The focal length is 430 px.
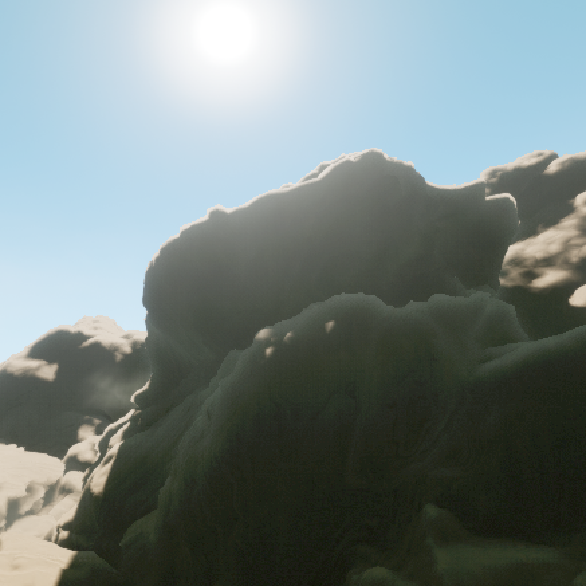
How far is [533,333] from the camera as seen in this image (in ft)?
282

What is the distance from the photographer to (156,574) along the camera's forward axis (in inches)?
1201

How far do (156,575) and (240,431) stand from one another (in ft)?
43.0

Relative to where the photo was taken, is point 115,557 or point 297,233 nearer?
point 115,557

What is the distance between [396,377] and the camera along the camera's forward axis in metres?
26.6

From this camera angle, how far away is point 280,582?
2576cm

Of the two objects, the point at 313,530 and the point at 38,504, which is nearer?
the point at 313,530

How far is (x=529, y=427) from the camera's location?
25.4 metres

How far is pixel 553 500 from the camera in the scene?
23.8 m

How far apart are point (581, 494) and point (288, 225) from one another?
32458mm

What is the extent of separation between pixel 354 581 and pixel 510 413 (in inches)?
470

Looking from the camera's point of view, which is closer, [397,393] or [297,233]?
[397,393]

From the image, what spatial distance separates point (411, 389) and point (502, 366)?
562cm

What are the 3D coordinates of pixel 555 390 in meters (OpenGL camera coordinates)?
(14.59, -5.28, -26.48)

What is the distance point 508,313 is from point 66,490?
262 feet

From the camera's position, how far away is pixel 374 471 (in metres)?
26.3

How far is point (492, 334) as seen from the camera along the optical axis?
39.4m

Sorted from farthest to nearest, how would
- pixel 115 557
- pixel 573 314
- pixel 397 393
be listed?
pixel 573 314
pixel 115 557
pixel 397 393

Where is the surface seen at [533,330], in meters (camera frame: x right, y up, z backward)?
(44.11, -6.35, -85.81)

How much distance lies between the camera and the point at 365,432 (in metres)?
26.3

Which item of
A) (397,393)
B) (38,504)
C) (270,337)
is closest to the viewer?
(397,393)

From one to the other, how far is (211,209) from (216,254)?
5.56 m

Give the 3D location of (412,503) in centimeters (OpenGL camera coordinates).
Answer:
(641, -1141, -2603)
